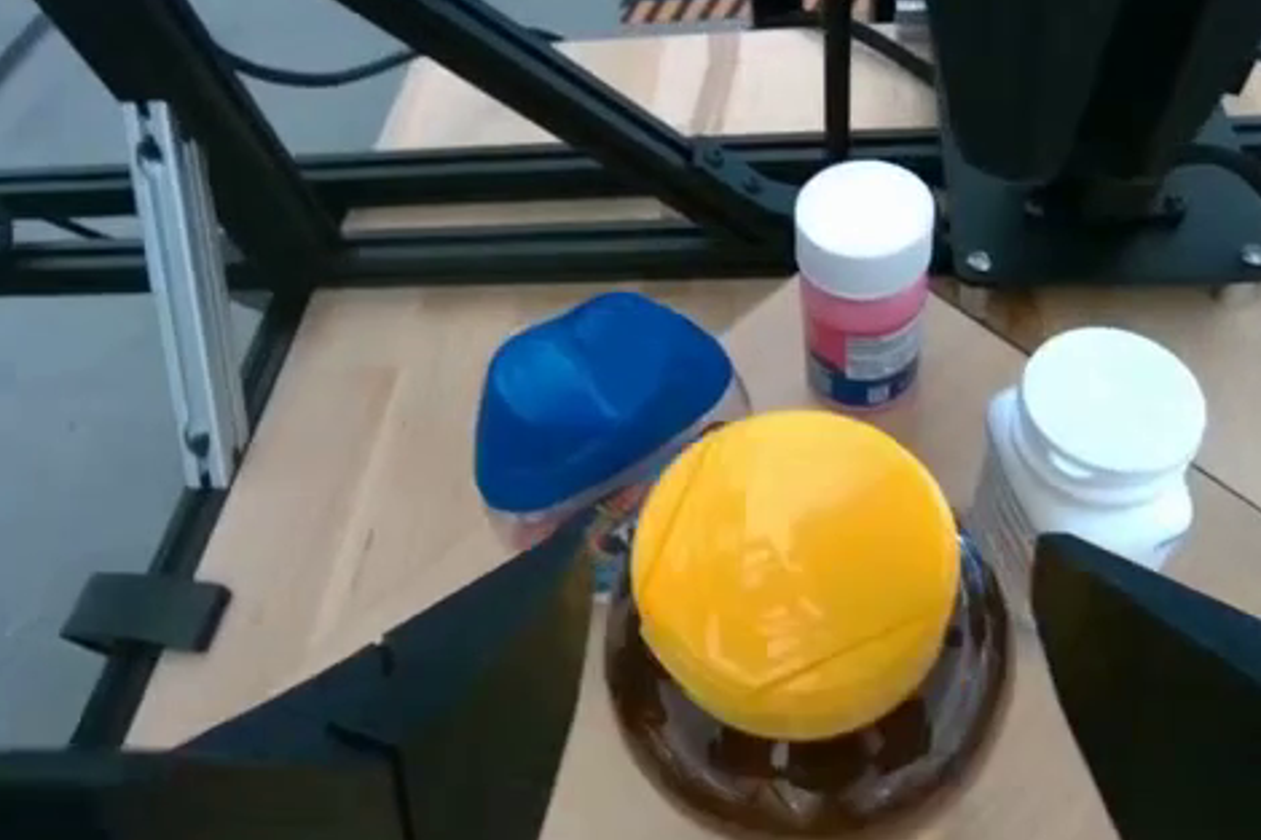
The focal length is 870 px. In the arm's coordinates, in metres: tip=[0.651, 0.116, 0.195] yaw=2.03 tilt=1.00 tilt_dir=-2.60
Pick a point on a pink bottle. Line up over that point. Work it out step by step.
Pink bottle: at (865, 264)
Going straight down, the gripper lands at: (828, 597)
Offset right in the picture ~ 0.014 m
Offset up in the picture ~ 0.127 m
Picture right, in the arm's axes = (cos(yaw), sin(yaw)) = (cos(2.03), sin(2.03)) = (-0.443, 0.896)
Picture up, in the arm's axes = (-sin(yaw), cos(yaw)) = (-0.896, -0.443)
Move = offset right * picture right + offset up * picture up = 0.014 * (-0.443, 0.896) + 0.127 * (-0.896, -0.443) = (-0.120, -0.044) m
New position = tip + move = (0.651, 0.116) + (-0.120, -0.044) = (0.531, 0.072) m
Length of the move = sqrt((-0.120)**2 + (-0.044)**2) = 0.128 m
Already lined up (within 0.02 m)? 0.128 >= 0.02, so no
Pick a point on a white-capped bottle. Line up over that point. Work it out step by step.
White-capped bottle: at (1101, 438)
Going straight down, the gripper lands at: (828, 597)
Offset right in the picture ~ 0.058 m
Offset up in the picture ~ 0.055 m
Picture right, in the arm's axes = (cos(yaw), sin(yaw)) = (cos(2.03), sin(2.03)) = (-0.443, 0.896)
Picture up, in the arm's axes = (-sin(yaw), cos(yaw)) = (-0.896, -0.443)
Move = offset right * picture right + offset up * picture up = 0.058 * (-0.443, 0.896) + 0.055 * (-0.896, -0.443) = (-0.075, 0.028) m
New position = tip + move = (0.651, 0.116) + (-0.075, 0.028) = (0.576, 0.144) m
Length of the move = sqrt((-0.075)**2 + 0.028**2) = 0.080 m
Already lined up (within 0.02 m)? 0.080 >= 0.02, so no
